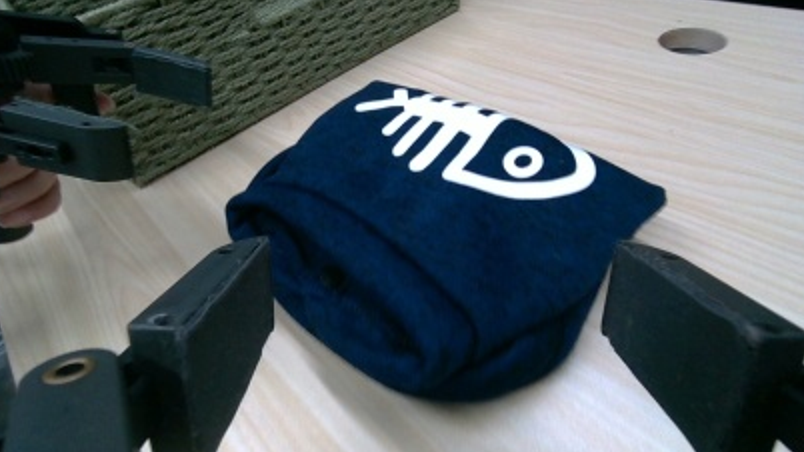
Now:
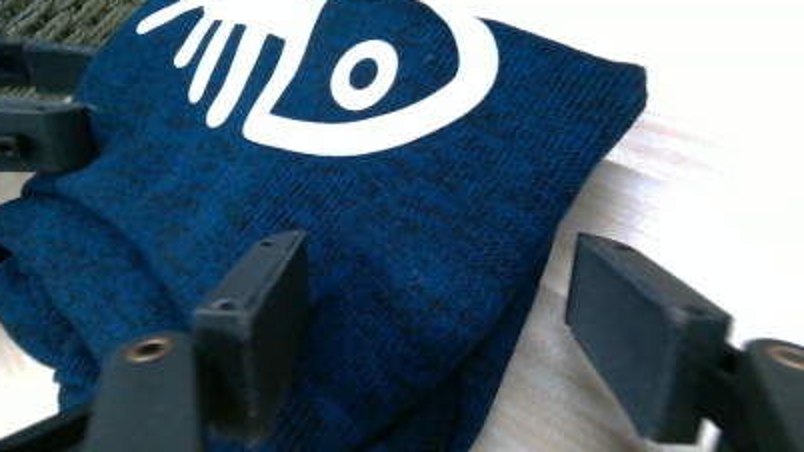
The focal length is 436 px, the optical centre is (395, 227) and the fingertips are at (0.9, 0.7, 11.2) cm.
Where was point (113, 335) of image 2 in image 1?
[372, 263]
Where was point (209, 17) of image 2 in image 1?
[408, 112]
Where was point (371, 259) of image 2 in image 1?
[524, 246]
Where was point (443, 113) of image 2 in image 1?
[567, 188]
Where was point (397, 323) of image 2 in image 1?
[546, 275]
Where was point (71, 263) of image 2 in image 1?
[331, 225]
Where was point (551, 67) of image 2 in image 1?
[621, 178]
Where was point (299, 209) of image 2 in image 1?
[485, 216]
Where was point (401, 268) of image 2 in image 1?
[544, 252]
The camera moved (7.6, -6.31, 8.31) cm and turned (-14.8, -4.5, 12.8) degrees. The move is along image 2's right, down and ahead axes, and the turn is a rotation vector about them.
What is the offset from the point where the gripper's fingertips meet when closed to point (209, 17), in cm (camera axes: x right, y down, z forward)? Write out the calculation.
In image 1: (408, 112)
Lens distortion: small
Corrected for the turn = (408, 112) rotated by (14.8, 4.5, -12.8) degrees = (403, -24)
Shift in x = 403 - 209 = 194 px
Pixels from centre = 403 - 395 = 8 px
Depth = (focal length × move right - pixels from centre × move ahead) / shift = (436 × 7.6 - 8 × 8.31) / 194 = (3313.6 - 66.48) / 194 = 3247.12 / 194 = 16.7 cm
Right of the camera ≈ -7.2 cm
Down from the camera ≈ -8.2 cm
From the fingertips = (right, down, depth) - fingertips = (-7.2, -8.2, 16.7) - (0.9, 0.7, 11.2) = (-8.1, -8.9, 5.5) cm
Would closing now pinch that exact spot? no
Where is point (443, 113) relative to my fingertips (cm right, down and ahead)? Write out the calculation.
In image 1: (567, 188)
Lens distortion: small
Corrected for the turn = (567, 188) rotated by (14.8, 4.5, -12.8) degrees = (594, 20)
Shift in x = 594 - 443 = 151 px
Pixels from centre = 594 - 395 = 199 px
Depth = (focal length × move right - pixels from centre × move ahead) / shift = (436 × 7.6 - 199 × 8.31) / 151 = (3313.6 - 1653.69) / 151 = 1659.91 / 151 = 11.0 cm
Right of the camera = (x - centre x) × depth / focal length = (443 - 395) × 11.0 / 436 = 1.2 cm
Down from the camera = (y - centre y) × depth / focal length = (113 - 227) × 11.0 / 436 = -2.9 cm
From the fingertips = (right, down, depth) - fingertips = (1.2, -2.9, 11.0) - (0.9, 0.7, 11.2) = (0.3, -3.6, -0.2) cm
Would closing now pinch that exact spot? no
